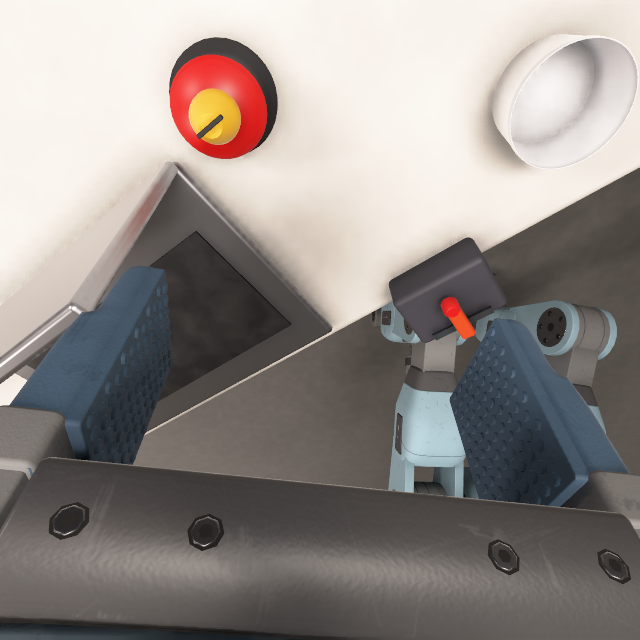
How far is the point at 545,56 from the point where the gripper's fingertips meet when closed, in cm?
36.4

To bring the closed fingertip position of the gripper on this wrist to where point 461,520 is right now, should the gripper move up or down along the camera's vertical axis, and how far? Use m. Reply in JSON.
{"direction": "down", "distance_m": 0.024}

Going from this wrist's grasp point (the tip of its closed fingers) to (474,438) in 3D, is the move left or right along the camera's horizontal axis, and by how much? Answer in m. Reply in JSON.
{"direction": "right", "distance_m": 0.045}

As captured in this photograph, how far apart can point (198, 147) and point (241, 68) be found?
81 millimetres

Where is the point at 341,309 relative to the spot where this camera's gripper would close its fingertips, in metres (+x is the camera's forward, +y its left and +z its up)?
(0.461, -0.029, 0.022)

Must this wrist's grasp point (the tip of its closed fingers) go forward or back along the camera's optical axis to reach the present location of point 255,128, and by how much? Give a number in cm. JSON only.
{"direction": "forward", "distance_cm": 25.7}

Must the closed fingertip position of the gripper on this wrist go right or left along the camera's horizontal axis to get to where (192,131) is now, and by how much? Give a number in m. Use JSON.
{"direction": "left", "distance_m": 0.119}

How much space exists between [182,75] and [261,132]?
7.9 cm

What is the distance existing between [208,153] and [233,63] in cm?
8.1

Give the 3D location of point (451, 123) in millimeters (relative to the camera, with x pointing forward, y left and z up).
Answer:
(436, -137, 204)

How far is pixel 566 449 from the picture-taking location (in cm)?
8.9

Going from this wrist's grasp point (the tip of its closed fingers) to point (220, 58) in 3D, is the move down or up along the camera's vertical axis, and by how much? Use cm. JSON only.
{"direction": "up", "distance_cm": 22.9}

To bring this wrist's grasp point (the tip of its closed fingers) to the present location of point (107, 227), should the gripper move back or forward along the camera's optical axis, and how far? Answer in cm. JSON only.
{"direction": "forward", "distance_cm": 24.6}

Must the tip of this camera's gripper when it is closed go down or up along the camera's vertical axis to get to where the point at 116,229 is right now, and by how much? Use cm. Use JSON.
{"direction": "up", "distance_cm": 7.8}

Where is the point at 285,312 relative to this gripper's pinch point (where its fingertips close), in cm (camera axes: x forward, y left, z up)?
(44.2, 4.9, 1.7)

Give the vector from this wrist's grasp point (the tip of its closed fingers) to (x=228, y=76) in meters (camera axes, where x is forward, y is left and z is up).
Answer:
(0.228, 0.080, 0.216)

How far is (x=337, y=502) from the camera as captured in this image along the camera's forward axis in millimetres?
64

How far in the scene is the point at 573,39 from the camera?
34.3 cm

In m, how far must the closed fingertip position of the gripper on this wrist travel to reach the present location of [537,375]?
0.059

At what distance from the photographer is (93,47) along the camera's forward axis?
384 millimetres
